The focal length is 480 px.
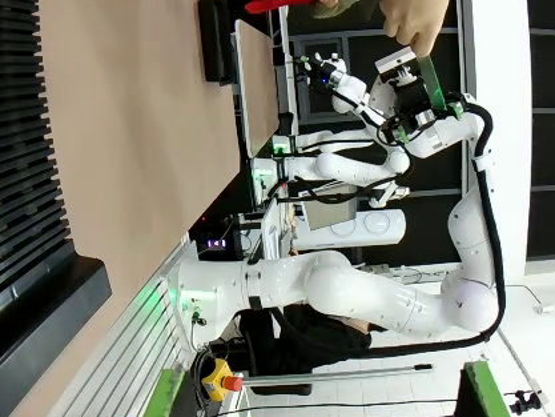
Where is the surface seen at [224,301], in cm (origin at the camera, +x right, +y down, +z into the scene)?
(-11.9, 20.3, 104.2)

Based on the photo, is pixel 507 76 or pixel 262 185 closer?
pixel 262 185

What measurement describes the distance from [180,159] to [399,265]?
5.140 metres

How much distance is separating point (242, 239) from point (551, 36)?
408.8cm

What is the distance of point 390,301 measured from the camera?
97.1 centimetres

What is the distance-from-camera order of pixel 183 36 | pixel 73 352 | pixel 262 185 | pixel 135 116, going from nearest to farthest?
pixel 73 352, pixel 135 116, pixel 183 36, pixel 262 185

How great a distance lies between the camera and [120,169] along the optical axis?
1.674ft

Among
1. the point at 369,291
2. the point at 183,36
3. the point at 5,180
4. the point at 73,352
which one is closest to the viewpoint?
the point at 5,180

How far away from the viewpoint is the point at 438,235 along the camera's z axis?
5.386m

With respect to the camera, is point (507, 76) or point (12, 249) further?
point (507, 76)

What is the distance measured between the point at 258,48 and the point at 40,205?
7.694ft

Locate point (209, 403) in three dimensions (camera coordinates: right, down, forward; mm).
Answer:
(-174, 470, 1107)

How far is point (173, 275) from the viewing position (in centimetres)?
100.6

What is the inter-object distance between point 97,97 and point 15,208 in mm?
209

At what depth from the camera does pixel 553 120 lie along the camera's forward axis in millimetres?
4711

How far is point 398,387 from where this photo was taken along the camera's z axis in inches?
148.82

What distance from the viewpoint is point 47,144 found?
1.069ft

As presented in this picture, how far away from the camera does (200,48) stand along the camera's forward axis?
0.863 metres

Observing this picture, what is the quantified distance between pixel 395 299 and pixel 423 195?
449.6 centimetres

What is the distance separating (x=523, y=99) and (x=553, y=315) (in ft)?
7.473

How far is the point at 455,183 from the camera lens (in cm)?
515.4

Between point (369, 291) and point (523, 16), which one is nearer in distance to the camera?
point (369, 291)

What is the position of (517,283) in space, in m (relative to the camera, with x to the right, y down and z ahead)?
(2.775, 0.848, 5.080)
